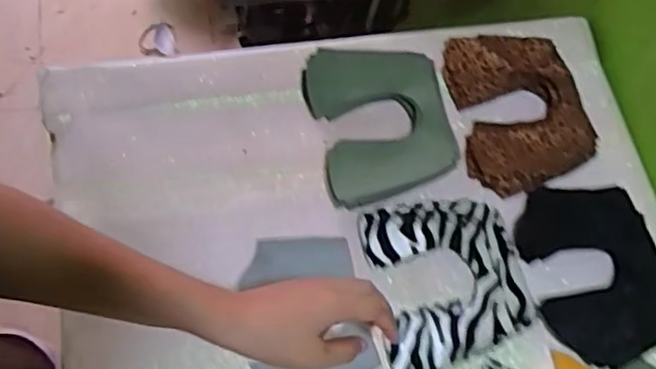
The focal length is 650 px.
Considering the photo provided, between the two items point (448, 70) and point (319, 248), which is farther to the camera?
point (448, 70)

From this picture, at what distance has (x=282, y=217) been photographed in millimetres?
642

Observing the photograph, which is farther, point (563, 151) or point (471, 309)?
point (563, 151)

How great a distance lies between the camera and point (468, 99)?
27.68 inches

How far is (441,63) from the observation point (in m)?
0.730

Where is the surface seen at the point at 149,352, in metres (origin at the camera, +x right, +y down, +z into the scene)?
(-0.158, 0.149, 0.577)

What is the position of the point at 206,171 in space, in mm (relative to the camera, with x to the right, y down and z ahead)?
(-124, -13, 657)

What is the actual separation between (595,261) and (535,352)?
113mm

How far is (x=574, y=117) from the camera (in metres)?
0.697

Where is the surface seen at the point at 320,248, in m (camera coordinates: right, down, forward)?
(-0.007, 0.062, 0.632)

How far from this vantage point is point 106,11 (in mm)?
1549

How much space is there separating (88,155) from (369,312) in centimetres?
33.8

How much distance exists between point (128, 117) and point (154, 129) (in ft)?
0.094

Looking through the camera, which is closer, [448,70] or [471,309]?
[471,309]

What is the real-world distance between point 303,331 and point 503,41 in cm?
41.8

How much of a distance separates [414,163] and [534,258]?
14.9cm

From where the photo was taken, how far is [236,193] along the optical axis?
65.0cm

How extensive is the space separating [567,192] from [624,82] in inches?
6.44

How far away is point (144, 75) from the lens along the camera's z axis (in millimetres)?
670

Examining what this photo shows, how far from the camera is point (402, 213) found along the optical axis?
0.642 metres

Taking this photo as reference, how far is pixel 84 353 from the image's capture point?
56.6 centimetres
